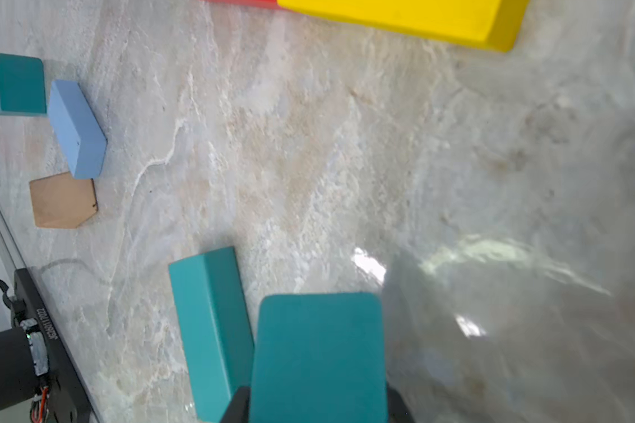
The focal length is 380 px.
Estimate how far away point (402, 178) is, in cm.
10.1
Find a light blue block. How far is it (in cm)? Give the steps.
Pixel: (82, 140)
Endpoints: (55, 80), (97, 176)
Apparent span = √((97 - 55)² + (176 - 80)²) = 105 px
Physical span ≈ 6.4 cm
Distance from the camera = focal length × physical span / apparent span = 380 × 6.4 / 105 = 23.2 cm
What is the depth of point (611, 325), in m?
0.07
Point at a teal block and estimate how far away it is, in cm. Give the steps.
Pixel: (318, 401)
Endpoints: (250, 406), (387, 406)
Apparent span = 387 - 250 = 137 px
Physical span ≈ 2.9 cm
Distance from the camera = focal length × physical span / apparent span = 380 × 2.9 / 137 = 8.0 cm
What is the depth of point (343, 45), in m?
0.11
